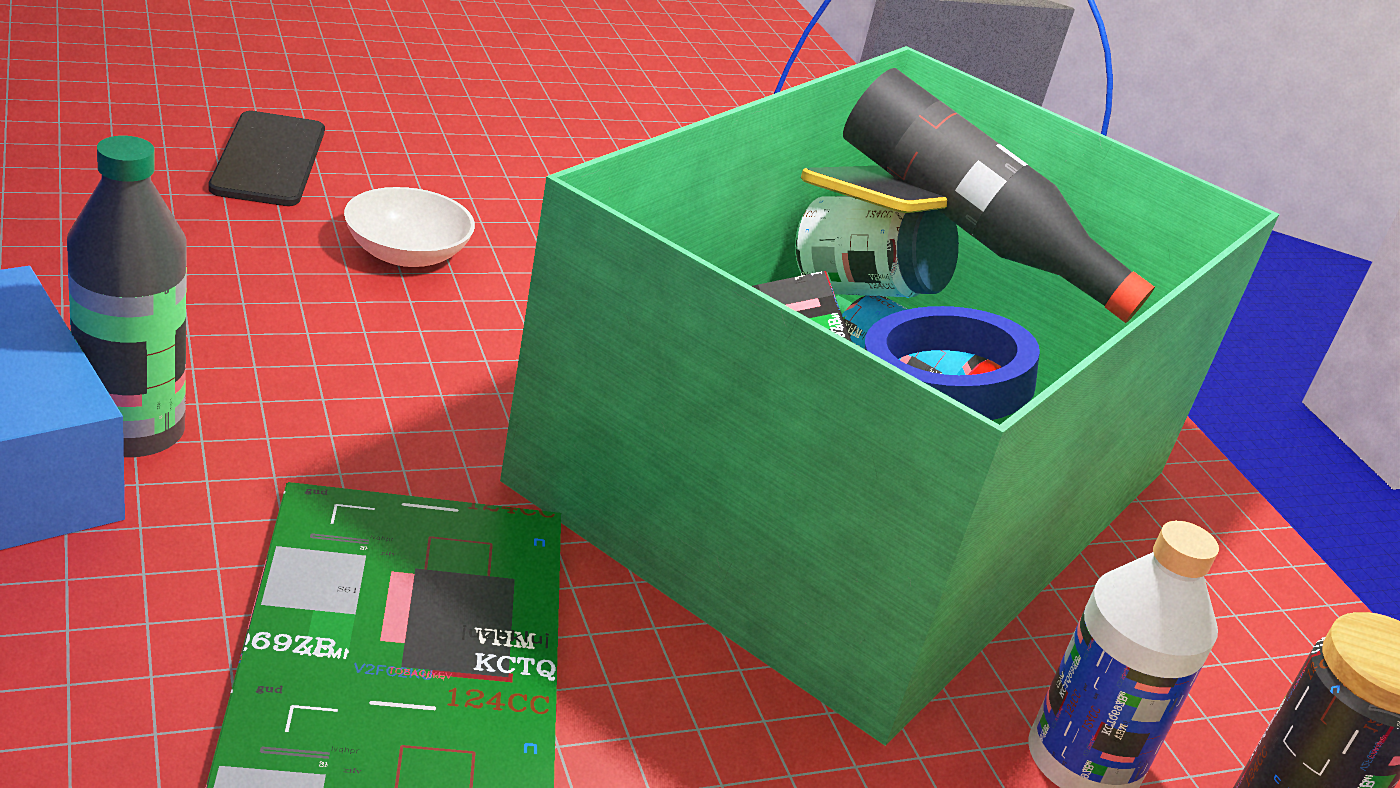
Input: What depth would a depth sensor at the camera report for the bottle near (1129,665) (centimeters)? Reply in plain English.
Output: Around 80.0 centimeters.
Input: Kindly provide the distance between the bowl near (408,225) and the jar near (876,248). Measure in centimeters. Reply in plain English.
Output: About 38.7 centimeters, straight-line.
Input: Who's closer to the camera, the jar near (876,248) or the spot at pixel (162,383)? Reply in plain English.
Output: It looks like the spot at pixel (162,383) is nearer.
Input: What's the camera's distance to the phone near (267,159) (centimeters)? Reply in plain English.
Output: It's 125.6 centimeters away.
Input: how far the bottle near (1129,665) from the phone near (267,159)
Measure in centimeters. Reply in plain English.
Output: It's about 81.0 centimeters.
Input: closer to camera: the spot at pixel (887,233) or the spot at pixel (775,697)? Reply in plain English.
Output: The closer one is the spot at pixel (775,697).
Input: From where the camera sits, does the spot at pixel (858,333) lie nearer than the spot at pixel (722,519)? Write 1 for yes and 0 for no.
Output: 0
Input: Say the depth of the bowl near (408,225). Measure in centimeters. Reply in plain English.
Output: 121.6 centimeters, roughly.
